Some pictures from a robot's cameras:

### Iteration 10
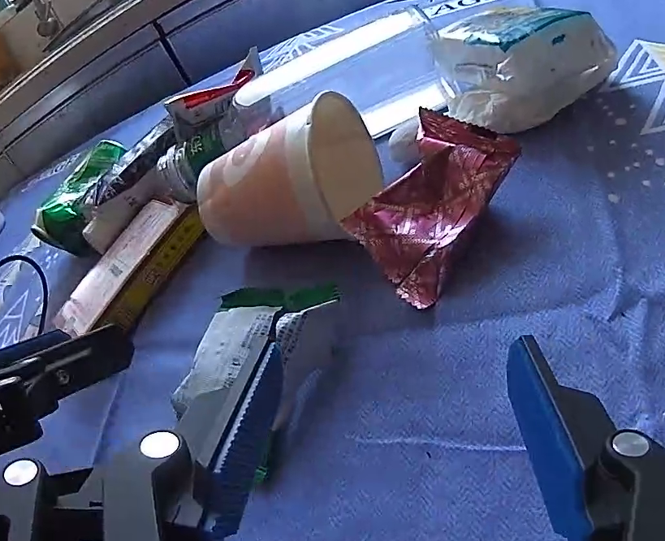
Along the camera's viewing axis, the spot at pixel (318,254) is 26.3 cm out.

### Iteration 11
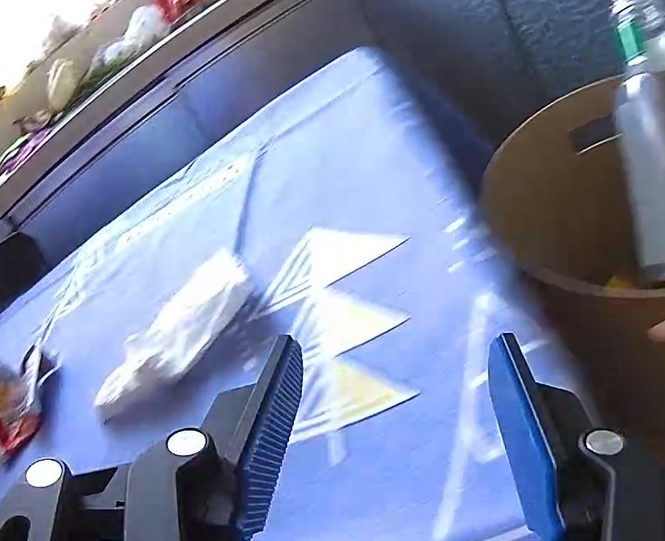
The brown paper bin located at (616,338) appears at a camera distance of 21.1 cm.
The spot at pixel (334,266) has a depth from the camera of 26.0 cm.
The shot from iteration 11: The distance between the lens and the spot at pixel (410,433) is 17.1 cm.
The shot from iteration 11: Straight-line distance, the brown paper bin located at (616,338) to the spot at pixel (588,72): 40.9 cm.
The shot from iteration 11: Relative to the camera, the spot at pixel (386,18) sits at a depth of 80.2 cm.
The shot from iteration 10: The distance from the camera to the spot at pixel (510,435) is 15.9 cm.
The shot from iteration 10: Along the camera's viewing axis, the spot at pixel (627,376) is 14.9 cm out.
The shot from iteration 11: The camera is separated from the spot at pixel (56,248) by 80.0 cm.
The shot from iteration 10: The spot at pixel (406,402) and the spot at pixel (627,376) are 8.4 cm apart.
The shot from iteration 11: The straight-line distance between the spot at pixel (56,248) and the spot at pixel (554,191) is 81.0 cm.
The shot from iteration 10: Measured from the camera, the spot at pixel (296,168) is 21.7 cm away.
